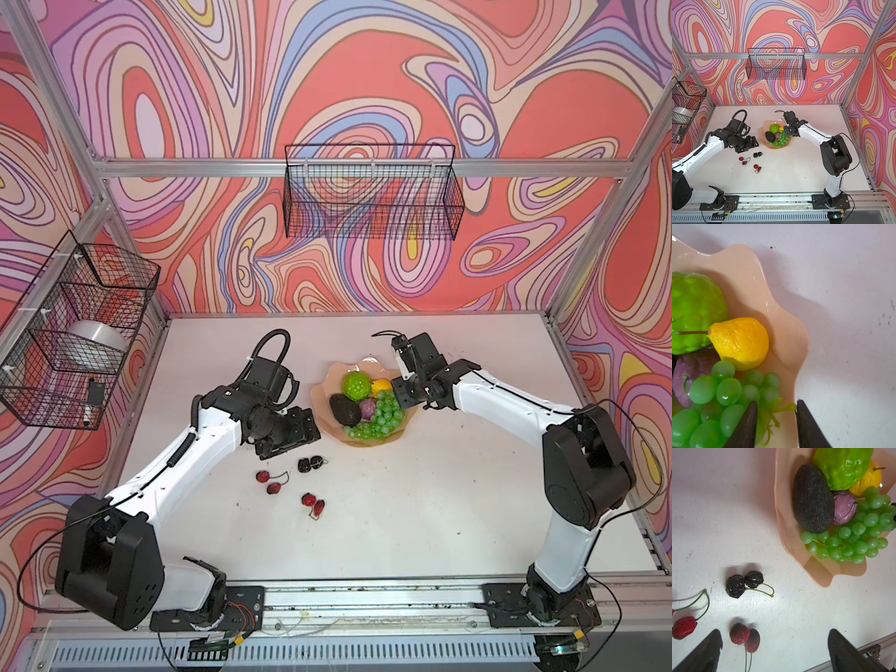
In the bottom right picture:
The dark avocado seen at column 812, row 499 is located 16 cm from the end effector's fingertips.
